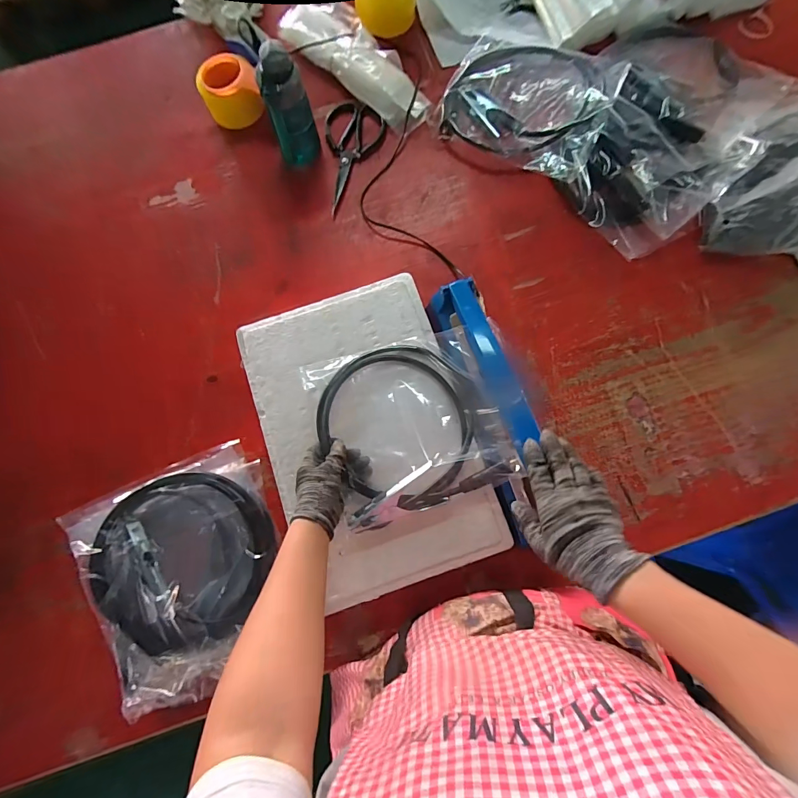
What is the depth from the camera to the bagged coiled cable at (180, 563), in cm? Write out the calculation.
Opposite edges: (135, 483), (208, 697)
Actual size across the view ≈ 31.1 cm
Size in the image = √((208 - 135)² + (697 - 483)²) = 226 px
Focal length ≈ 400 px
Distance from the camera = focal length × actual size / size in the image = 400 × 31.1 / 226 = 55.0 cm
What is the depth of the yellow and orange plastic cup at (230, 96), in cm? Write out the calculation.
Opposite edges: (212, 55), (250, 126)
Actual size across the view ≈ 14.5 cm
Size in the image = √((250 - 212)² + (126 - 55)²) = 81 px
Distance from the camera = focal length × actual size / size in the image = 400 × 14.5 / 81 = 71.6 cm
